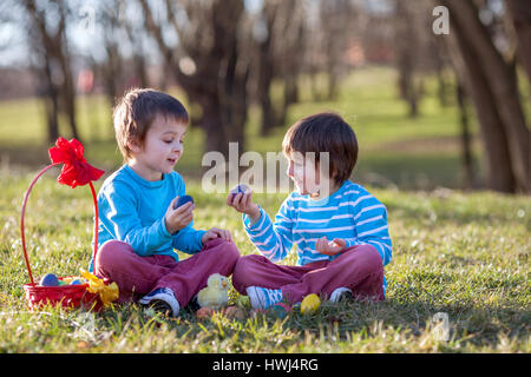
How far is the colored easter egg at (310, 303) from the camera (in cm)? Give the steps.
Endpoints: (300, 303), (320, 303)
True span ≈ 9.5 cm
Apparent span = 320 - 300 = 20 px
Focal length ≈ 580 px
Distance = focal length · true span / apparent span = 580 · 9.5 / 20 = 275.5 cm
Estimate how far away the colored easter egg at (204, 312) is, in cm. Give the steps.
Endpoints: (195, 313), (214, 312)
True span ≈ 8.4 cm
Apparent span = √((214 - 195)² + (313 - 312)²) = 19 px
Distance = focal length · true span / apparent span = 580 · 8.4 / 19 = 256.4 cm
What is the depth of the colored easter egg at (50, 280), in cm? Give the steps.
Endpoints: (39, 281), (58, 281)
True span ≈ 9.0 cm
Apparent span = 58 - 39 = 19 px
Distance = focal length · true span / apparent span = 580 · 9.0 / 19 = 274.7 cm
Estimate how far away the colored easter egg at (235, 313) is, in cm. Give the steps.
Endpoints: (223, 312), (245, 313)
True span ≈ 10.1 cm
Apparent span = √((245 - 223)² + (313 - 312)²) = 22 px
Distance = focal length · true span / apparent span = 580 · 10.1 / 22 = 266.3 cm
